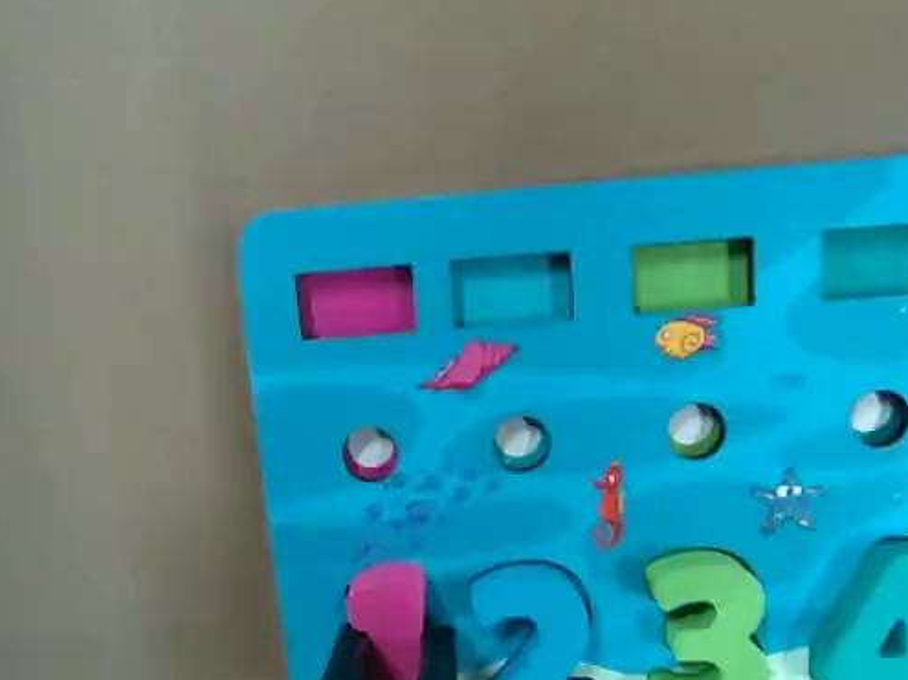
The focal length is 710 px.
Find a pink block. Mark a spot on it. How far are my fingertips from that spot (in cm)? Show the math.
Where the fingertips would meet: pixel (400, 664), depth ≈ 15.6 cm
Pink block: pixel (343, 303), depth ≈ 16.4 cm
Ahead = object depth - fingertip depth = 16.4 - 15.6 = 0.8 cm
Right of the fingertips ≈ -1.3 cm
Down from the fingertips ≈ -8.1 cm
Total distance = √(ahead² + right² + down²) = √(0.8² + (-1.3)² + (-8.1)²) = 8.2 cm
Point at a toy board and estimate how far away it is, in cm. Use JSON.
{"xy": [681, 427], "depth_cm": 16.5}
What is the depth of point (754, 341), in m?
0.159
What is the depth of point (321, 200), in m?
0.162
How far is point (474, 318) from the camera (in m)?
0.163
